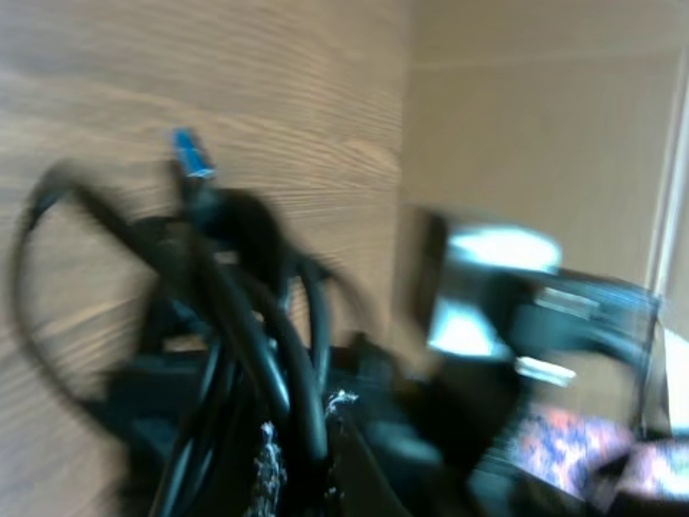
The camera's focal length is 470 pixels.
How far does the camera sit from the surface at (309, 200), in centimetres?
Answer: 61.5
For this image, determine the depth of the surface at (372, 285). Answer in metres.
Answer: 0.855
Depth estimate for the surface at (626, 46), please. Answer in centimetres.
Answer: 75.1
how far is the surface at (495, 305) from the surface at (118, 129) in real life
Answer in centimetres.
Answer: 31.9
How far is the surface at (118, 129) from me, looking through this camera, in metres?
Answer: 0.343
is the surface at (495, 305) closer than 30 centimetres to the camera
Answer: Yep
